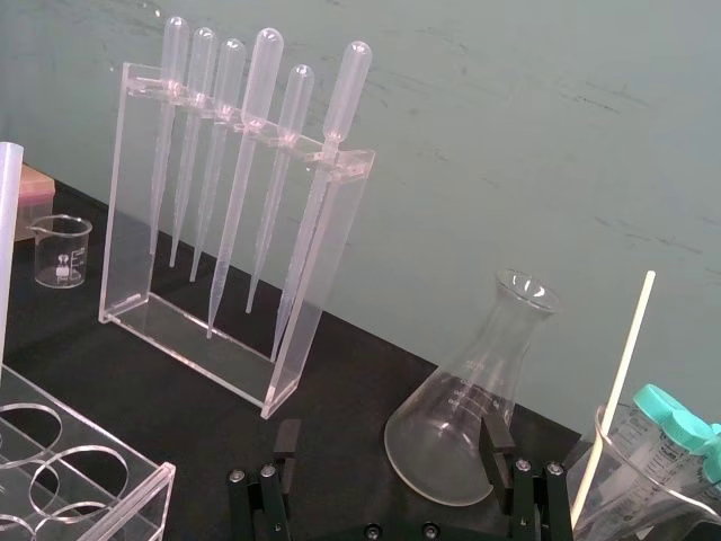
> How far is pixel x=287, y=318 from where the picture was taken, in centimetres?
29.5
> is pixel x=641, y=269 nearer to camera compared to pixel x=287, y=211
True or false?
true
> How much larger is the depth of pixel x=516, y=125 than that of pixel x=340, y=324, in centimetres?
13.7
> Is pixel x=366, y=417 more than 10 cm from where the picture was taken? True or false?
true
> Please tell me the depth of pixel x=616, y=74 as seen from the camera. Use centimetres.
51.9
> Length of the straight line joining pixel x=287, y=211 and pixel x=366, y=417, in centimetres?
47.6
